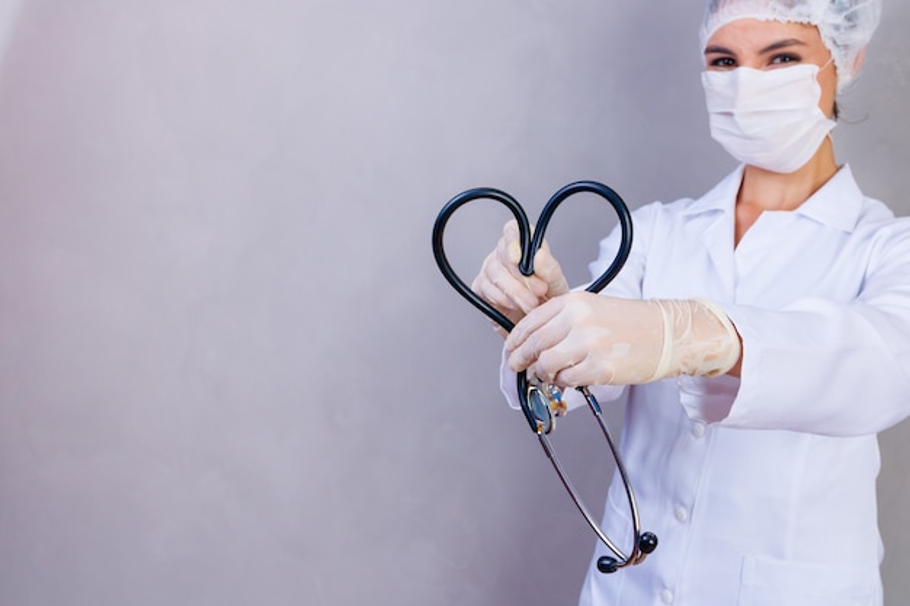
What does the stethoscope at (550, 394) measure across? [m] 0.14 m wide.
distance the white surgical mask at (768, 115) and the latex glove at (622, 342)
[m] roughly 0.45 m
